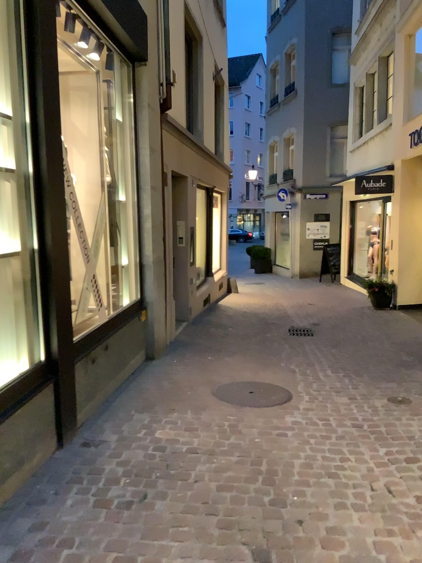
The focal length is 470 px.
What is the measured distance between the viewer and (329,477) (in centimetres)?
265

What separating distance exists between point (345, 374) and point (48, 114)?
361 cm

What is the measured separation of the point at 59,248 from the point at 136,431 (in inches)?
53.2

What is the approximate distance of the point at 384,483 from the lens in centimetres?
260

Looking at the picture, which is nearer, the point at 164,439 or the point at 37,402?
the point at 37,402

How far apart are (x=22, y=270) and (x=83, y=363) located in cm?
91

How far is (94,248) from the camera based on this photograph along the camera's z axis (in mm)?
3738

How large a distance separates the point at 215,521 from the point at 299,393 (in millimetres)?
2038

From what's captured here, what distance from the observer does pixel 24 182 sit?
2.76 m

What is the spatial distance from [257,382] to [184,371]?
795 mm

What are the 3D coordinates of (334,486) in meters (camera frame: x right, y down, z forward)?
(0.68, 1.16, 2.56)

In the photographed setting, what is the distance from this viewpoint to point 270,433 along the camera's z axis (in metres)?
3.25

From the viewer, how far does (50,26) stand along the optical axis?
2.79 meters

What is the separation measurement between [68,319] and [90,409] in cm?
88

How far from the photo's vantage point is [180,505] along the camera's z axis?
2.35 m

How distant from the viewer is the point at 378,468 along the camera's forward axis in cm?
276

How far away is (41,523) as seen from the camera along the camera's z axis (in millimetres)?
2180

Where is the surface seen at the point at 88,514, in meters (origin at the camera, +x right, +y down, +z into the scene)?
(-0.59, 1.16, 2.26)

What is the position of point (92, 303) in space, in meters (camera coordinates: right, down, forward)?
(-0.95, 0.23, 3.78)
